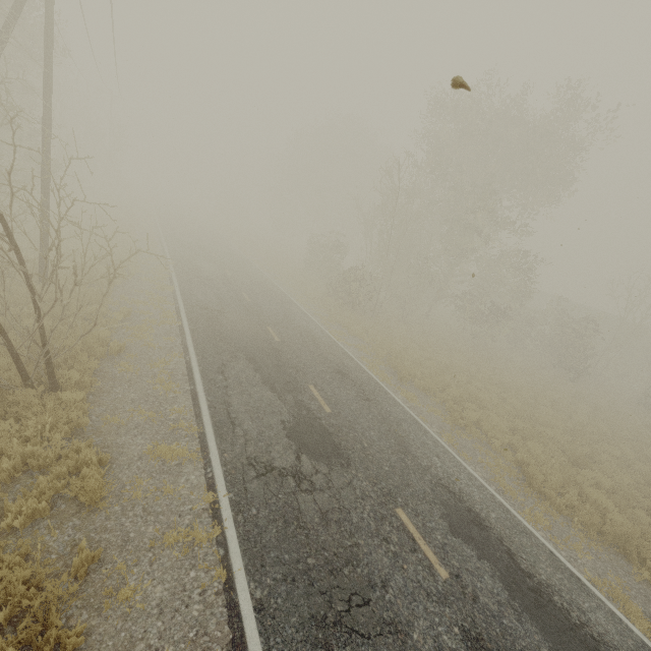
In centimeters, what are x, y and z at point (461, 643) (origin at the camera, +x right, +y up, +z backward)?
(213, -500, -512)

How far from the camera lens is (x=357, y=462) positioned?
27.3 feet

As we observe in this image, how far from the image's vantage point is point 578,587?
22.7 ft

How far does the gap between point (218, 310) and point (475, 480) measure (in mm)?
12303

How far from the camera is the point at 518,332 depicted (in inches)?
1139

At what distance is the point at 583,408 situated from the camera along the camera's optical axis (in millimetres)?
18625

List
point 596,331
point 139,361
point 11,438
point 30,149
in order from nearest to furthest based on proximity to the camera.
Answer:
point 11,438 < point 30,149 < point 139,361 < point 596,331

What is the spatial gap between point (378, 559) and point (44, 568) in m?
5.26

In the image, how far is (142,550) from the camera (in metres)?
5.23

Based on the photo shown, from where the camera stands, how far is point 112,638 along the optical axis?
4188mm

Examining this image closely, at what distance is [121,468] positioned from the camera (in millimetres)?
6477

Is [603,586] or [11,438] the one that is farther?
[603,586]

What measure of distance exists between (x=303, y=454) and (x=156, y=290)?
40.3ft

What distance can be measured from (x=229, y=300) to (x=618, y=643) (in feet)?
55.5

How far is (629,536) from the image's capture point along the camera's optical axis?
8734 mm

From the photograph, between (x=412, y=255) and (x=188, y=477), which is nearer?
(x=188, y=477)

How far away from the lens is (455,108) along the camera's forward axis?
21906mm

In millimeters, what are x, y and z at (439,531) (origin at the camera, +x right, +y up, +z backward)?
(2486, -4474, -7070)

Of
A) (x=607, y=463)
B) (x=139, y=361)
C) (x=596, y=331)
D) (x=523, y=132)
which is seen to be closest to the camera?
(x=139, y=361)

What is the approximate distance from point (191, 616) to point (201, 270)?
63.7 feet

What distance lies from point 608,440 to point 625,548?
27.5 feet

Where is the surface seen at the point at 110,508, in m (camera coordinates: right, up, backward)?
(-3.76, -3.19, -5.70)

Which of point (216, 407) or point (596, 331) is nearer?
point (216, 407)
